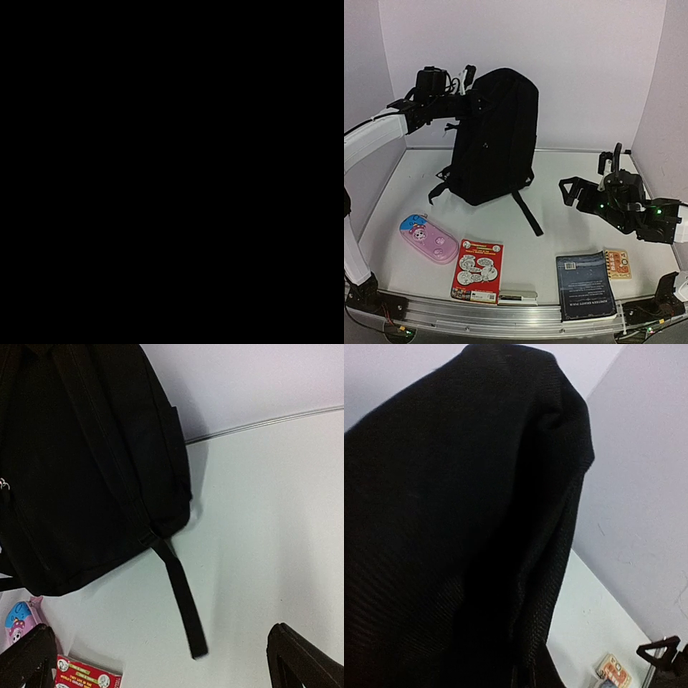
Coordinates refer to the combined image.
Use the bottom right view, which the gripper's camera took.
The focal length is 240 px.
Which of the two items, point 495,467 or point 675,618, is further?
point 675,618

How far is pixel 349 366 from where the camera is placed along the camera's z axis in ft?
0.72

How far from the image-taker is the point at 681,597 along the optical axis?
0.60 m

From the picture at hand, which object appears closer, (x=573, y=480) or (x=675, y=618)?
(x=573, y=480)

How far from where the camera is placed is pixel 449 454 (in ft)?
0.23

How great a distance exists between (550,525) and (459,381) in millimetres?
59

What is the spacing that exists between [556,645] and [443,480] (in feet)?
1.80

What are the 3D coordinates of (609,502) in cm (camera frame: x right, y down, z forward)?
(27.9, -3.9, 69.8)

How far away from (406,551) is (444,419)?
0.130 feet

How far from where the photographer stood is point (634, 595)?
2.297 feet

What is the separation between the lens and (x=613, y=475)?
670 mm

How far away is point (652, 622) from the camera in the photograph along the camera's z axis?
0.67m

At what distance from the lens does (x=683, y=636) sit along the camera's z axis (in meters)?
0.60

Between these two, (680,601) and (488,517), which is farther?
(680,601)

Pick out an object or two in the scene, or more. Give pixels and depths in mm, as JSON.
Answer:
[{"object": "bag", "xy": [446, 530], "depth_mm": 72}]

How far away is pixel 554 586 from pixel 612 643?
2.115 ft

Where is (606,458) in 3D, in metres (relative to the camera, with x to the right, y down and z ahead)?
(0.266, -0.170, 0.671)

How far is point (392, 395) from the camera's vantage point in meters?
0.30
